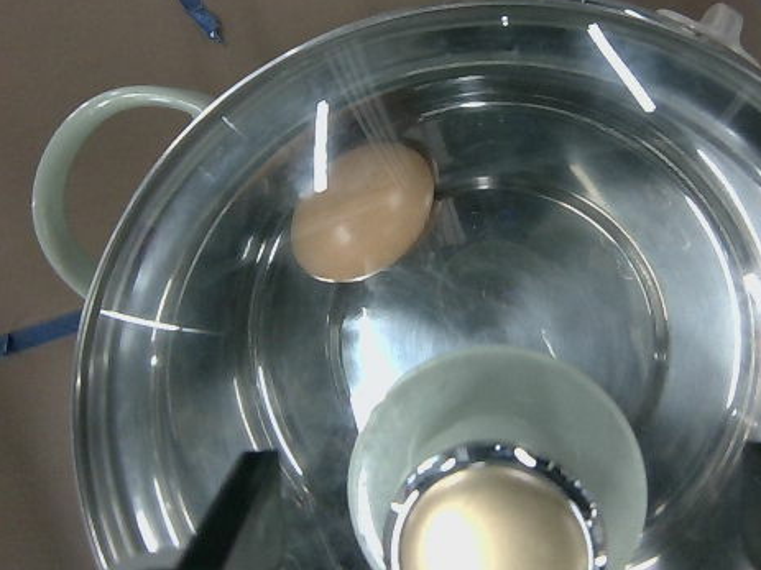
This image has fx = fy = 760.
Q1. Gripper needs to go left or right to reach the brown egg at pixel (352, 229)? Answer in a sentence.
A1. For alignment with the brown egg at pixel (352, 229), the direction of travel is left.

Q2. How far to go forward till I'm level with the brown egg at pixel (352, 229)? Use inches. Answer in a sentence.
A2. Along the tool axis, the brown egg at pixel (352, 229) sits beyond the tool tip by 4.5 inches.

